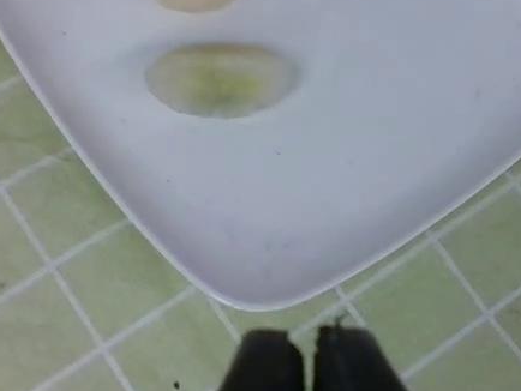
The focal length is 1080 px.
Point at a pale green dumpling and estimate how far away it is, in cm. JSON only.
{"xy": [226, 82], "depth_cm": 45.6}
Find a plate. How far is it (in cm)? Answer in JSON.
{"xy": [455, 49], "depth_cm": 49.5}
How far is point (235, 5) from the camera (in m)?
0.486
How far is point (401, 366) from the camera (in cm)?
45.2
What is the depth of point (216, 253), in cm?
44.6
